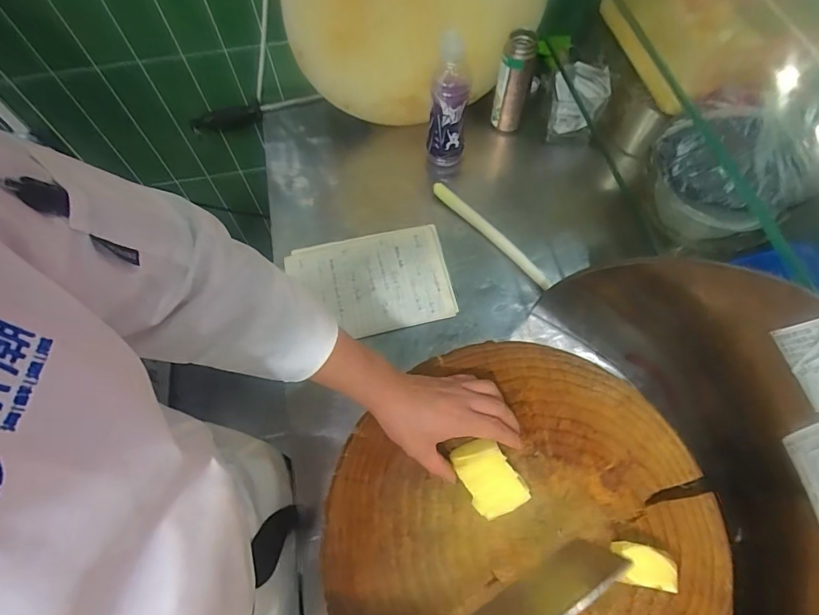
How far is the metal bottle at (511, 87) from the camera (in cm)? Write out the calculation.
Edges: (524, 28), (503, 132)
Actual size ~ 19.3 cm
Size in the image = sqrt((524 - 503)**2 + (132 - 28)**2) = 106 px
Focal length ~ 450 px
Depth = focal length * actual size / size in the image = 450 * 19.3 / 106 = 81.9 cm
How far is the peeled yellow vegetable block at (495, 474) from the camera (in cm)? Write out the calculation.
Edges: (471, 440), (509, 513)
Actual size ~ 8.8 cm
Size in the image = sqrt((509 - 471)**2 + (513 - 440)**2) = 82 px
Depth = focal length * actual size / size in the image = 450 * 8.8 / 82 = 48.3 cm
